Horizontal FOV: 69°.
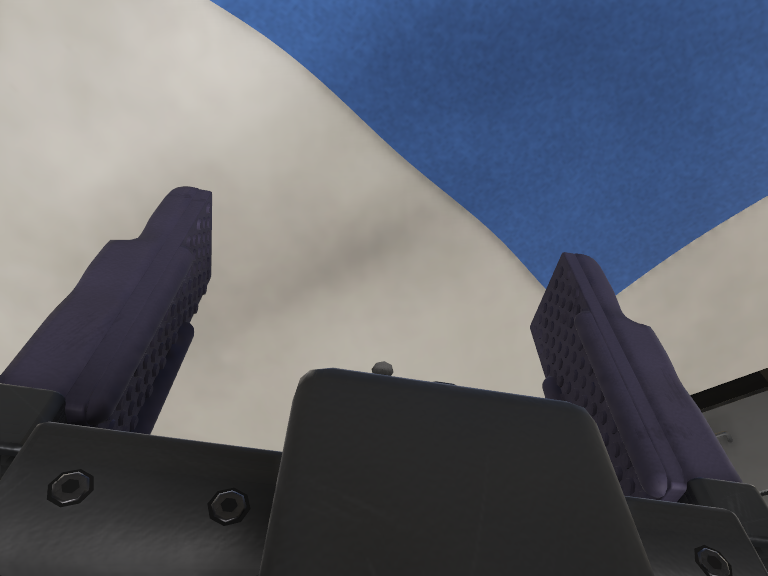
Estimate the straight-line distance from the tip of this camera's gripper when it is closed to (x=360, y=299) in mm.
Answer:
168

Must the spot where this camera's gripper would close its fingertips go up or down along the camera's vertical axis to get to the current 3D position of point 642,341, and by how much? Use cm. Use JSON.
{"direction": "down", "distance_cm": 1.9}

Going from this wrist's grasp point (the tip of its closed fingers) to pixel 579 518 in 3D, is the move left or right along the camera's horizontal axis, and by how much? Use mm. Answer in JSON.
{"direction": "right", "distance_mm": 17}

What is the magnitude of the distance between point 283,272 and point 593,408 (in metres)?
0.221

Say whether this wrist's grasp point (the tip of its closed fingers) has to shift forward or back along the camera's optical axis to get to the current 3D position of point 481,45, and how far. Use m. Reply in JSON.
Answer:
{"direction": "forward", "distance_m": 0.082}

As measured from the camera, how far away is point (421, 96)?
253 millimetres

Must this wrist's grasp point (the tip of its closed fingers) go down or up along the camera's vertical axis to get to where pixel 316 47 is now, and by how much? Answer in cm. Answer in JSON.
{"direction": "up", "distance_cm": 9.7}

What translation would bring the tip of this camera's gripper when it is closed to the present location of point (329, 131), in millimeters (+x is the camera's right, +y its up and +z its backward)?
(-26, 68, -109)

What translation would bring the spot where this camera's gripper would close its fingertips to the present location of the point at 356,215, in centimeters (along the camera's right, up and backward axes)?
(-1.4, 3.1, -13.6)

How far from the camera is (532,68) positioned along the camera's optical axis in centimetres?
24.6

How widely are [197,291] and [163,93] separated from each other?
6.11 inches

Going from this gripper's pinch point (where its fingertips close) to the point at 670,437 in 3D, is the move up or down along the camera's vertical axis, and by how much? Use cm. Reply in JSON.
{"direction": "down", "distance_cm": 3.4}

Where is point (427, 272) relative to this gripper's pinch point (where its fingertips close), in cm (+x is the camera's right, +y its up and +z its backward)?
(2.5, 0.2, -15.6)

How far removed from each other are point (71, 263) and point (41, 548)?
29.3 cm

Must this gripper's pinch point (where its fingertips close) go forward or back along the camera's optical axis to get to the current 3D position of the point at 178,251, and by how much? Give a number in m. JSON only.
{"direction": "back", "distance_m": 0.037}

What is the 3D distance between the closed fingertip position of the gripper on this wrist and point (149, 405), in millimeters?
72

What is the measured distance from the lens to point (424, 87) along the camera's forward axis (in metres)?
0.250

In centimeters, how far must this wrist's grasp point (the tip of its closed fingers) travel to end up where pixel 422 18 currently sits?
13.1

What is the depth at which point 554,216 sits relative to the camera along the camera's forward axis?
11.31 inches

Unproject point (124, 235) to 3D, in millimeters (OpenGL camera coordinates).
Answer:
(-140, 28, -302)
